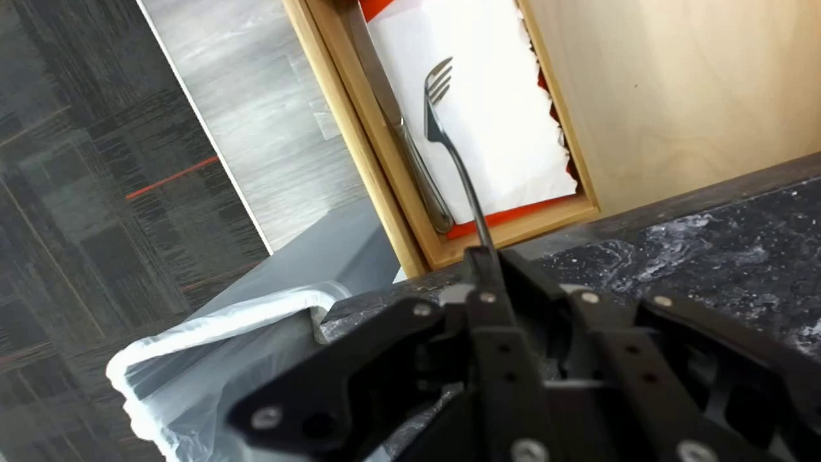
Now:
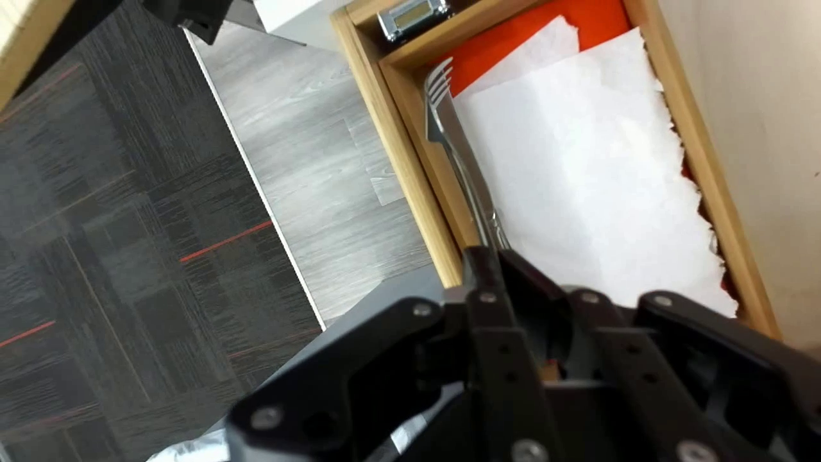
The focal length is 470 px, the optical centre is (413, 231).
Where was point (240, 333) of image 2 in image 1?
[192, 267]
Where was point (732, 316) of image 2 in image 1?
[573, 192]
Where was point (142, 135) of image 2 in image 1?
[76, 69]
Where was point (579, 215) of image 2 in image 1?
[467, 120]
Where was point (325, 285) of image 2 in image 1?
[274, 217]
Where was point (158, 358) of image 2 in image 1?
[110, 294]
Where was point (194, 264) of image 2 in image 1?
[141, 200]
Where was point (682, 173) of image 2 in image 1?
[538, 84]
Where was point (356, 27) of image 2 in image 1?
out of view
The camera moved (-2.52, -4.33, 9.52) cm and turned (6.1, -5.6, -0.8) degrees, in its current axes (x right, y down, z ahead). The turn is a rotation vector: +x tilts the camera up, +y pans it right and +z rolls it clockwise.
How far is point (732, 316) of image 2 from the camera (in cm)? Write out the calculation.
Same point in image 1: (573, 192)
Lens distortion: small
Corrected for the turn = (573, 192) rotated by (-6.1, 5.6, 0.8) degrees = (626, 244)
Disparity in x = 626 − 732 = -106 px
Pixels from centre = 626 − 413 = 213 px
Depth = (focal length × move right − pixels from centre × move ahead) / disparity = (470 × (-2.52) − 213 × 9.52) / (-106) = (-1184.4 − 2027.76) / (-106) = -3212.16 / (-106) = 30.3 cm
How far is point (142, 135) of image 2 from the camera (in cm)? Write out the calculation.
Same point in image 1: (76, 69)
Lens distortion: small
Corrected for the turn = (76, 69) rotated by (-6.1, 5.6, 0.8) degrees = (151, 127)
Disparity in x = 151 − 142 = 9 px, too small to triangulate
Depth ≈ 129.2 cm
